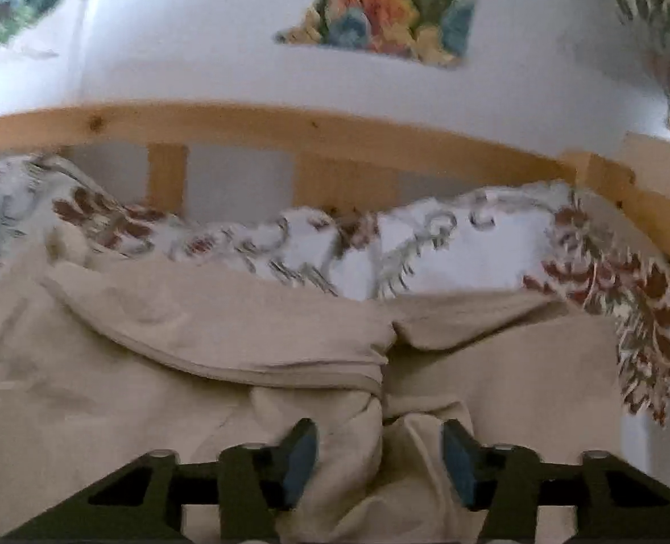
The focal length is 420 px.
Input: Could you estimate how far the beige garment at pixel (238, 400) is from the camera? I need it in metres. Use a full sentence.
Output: The beige garment at pixel (238, 400) appears at a camera distance of 0.19 m.
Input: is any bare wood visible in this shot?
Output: Yes, there's a light wooden rail running across the upper part of the view.
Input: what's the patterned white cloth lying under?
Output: It's partly under the plain beige cloth.
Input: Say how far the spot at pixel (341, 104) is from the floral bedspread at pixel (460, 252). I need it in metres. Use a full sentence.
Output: The estimated distance from the floral bedspread at pixel (460, 252) to the spot at pixel (341, 104) is 0.29 m.
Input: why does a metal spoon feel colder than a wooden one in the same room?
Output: Metal conducts heat away from your hand faster than wood does, so it feels colder at the same temperature.
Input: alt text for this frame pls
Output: Gripper facing beige fabric on a bed
